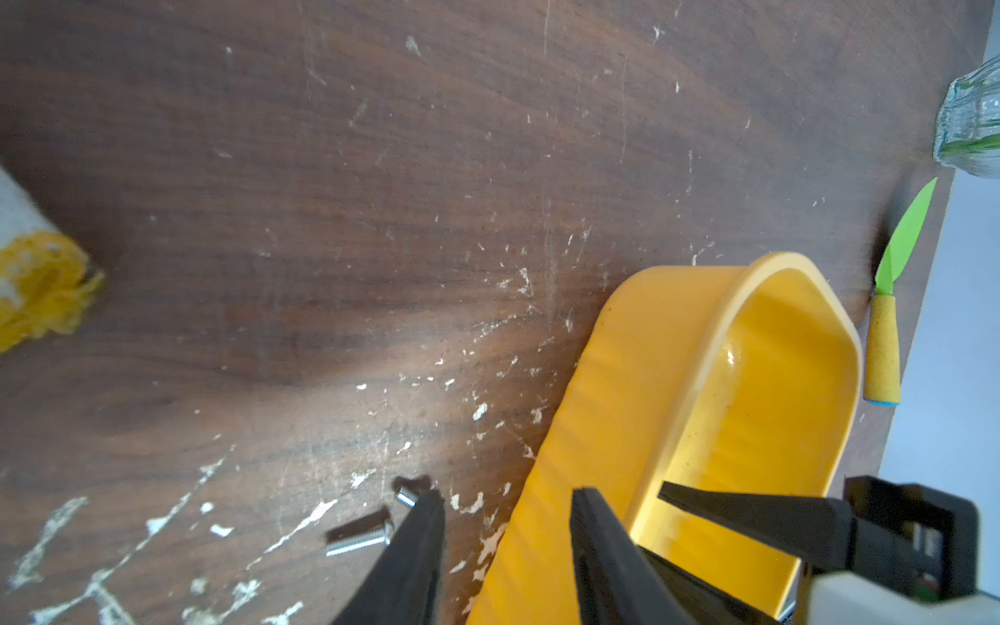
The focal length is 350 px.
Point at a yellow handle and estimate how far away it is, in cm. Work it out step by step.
Location: (883, 335)
Opposite edges: (882, 295), (882, 403)
Size in the image = 403 − 295 = 108 px
Actual size ≈ 10.2 cm
Distance = focal length × actual size / size in the image = 350 × 10.2 / 108 = 33.1 cm
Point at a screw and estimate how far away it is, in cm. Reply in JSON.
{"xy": [335, 550], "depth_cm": 13.0}
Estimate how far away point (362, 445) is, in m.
0.129
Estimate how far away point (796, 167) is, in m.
0.245
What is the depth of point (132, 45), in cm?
8.5
